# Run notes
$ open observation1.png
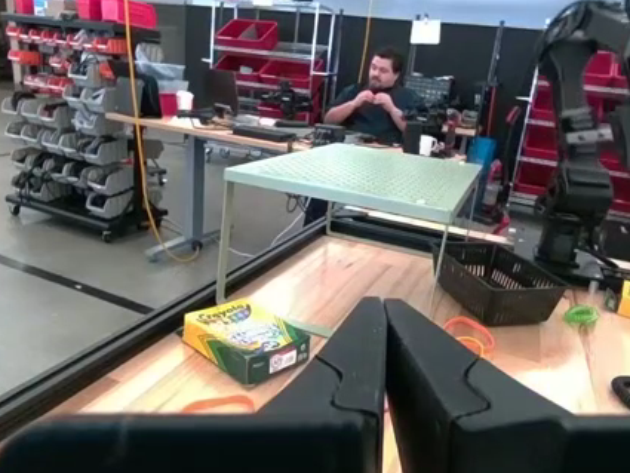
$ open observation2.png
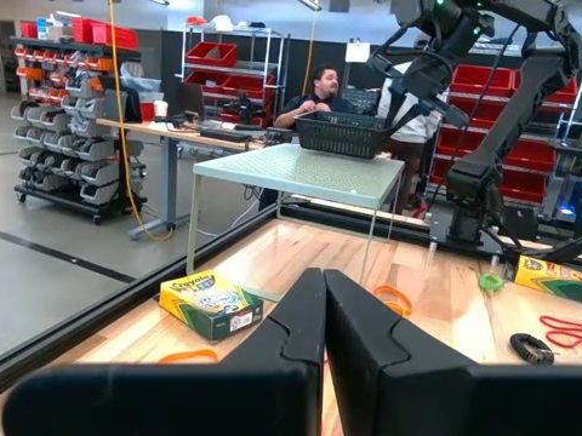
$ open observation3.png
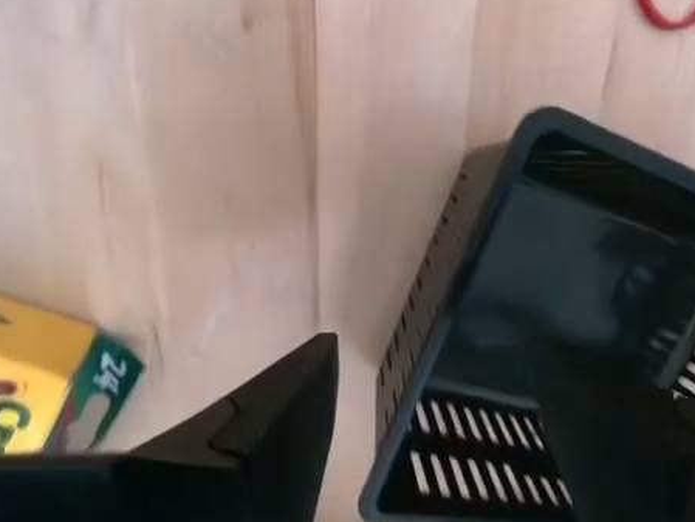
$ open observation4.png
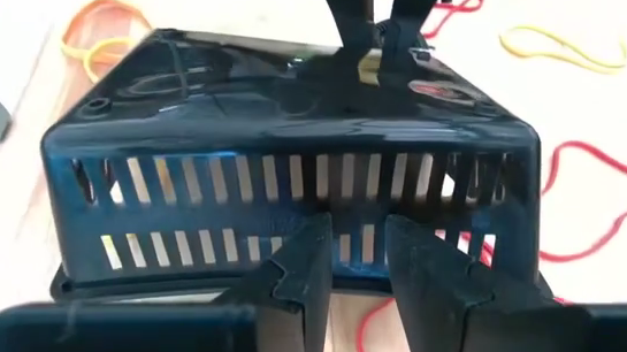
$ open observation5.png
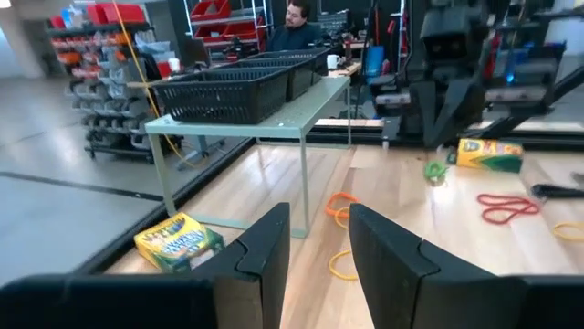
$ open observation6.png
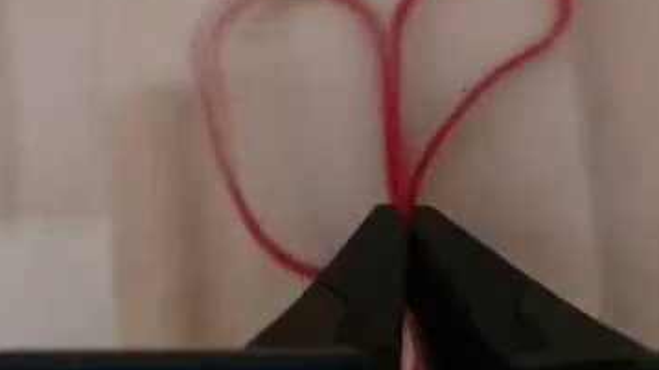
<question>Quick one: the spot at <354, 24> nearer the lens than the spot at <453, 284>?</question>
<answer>no</answer>
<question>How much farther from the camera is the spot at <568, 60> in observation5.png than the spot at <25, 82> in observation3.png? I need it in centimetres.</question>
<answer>288 centimetres</answer>
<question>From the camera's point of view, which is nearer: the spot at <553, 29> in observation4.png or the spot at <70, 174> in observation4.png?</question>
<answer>the spot at <70, 174> in observation4.png</answer>
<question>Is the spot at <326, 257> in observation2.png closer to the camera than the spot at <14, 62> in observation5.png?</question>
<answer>yes</answer>
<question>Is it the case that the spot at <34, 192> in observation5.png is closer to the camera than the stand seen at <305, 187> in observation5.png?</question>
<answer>no</answer>
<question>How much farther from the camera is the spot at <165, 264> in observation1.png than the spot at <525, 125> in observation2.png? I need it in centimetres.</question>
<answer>198 centimetres</answer>
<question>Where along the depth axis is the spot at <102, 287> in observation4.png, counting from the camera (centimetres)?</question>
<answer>11 centimetres</answer>
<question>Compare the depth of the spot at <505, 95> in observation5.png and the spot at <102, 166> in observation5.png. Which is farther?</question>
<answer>the spot at <102, 166> in observation5.png</answer>
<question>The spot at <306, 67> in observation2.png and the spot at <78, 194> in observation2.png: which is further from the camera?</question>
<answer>the spot at <306, 67> in observation2.png</answer>
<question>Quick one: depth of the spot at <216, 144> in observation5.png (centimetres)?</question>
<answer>309 centimetres</answer>
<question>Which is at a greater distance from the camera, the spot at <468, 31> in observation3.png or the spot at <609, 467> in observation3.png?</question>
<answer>the spot at <468, 31> in observation3.png</answer>
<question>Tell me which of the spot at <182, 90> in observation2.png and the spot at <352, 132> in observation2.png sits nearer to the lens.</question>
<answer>the spot at <352, 132> in observation2.png</answer>
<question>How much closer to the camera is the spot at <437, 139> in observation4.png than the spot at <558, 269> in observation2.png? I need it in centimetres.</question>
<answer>52 centimetres</answer>
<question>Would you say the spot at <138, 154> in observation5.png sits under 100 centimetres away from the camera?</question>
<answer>no</answer>
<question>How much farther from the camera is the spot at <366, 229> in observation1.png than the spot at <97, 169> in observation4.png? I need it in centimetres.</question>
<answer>70 centimetres</answer>
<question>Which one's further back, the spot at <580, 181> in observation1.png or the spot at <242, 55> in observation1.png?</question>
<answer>the spot at <242, 55> in observation1.png</answer>
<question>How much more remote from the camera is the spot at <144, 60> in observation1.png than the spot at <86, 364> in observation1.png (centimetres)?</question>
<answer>232 centimetres</answer>
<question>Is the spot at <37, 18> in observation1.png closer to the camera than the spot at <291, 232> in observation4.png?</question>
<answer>no</answer>
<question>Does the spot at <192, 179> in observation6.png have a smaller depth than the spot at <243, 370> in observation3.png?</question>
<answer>yes</answer>
